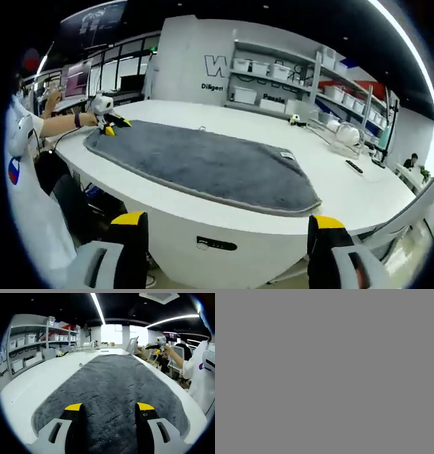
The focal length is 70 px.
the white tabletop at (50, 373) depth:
26.6 cm
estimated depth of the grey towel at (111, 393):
15.3 cm
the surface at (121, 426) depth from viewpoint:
8.0 cm
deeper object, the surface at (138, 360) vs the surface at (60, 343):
the surface at (60, 343)
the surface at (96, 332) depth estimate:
562.7 cm
